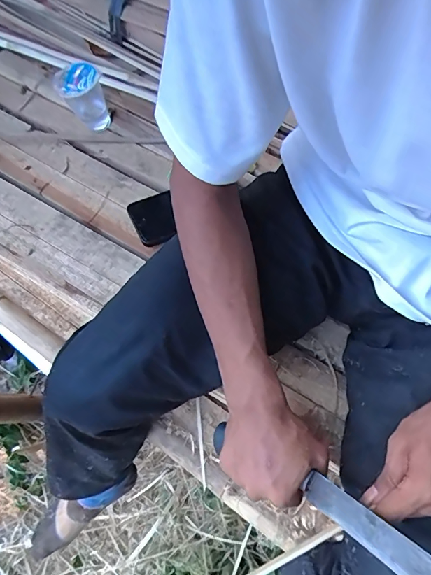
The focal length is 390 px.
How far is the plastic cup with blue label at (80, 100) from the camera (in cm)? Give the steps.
Endpoints: (62, 69), (108, 128)
Real size ~ 12.4 cm
Apparent size = sqrt((108 - 62)**2 + (128 - 69)**2) = 75 px
Distance = focal length * real size / apparent size = 390 * 12.4 / 75 = 64.5 cm
